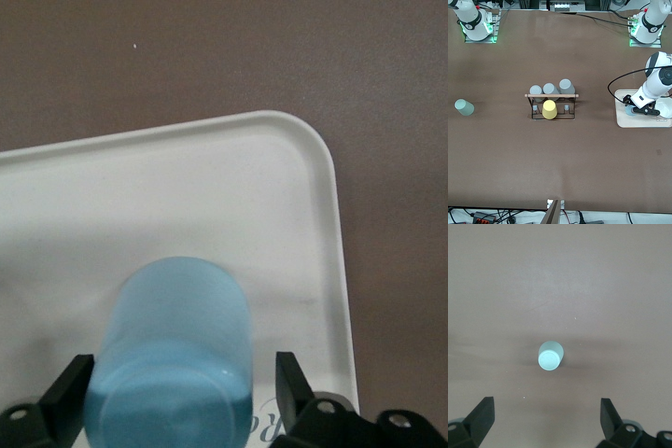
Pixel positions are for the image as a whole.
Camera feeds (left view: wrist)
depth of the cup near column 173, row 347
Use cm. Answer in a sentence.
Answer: The cup near column 173, row 347 sits about 11.7cm away.
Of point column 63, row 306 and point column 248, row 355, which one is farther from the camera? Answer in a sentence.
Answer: Point column 63, row 306 is further.
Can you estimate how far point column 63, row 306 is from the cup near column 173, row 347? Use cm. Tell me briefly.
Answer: About 10.0cm, straight-line.
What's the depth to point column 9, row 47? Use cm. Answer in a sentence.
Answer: It's about 17.3cm away.
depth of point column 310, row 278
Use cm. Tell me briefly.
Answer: Approximately 19.8cm.
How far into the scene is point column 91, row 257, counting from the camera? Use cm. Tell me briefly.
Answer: About 18.7cm.
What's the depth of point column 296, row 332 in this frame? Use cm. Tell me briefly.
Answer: About 20.2cm from the camera.
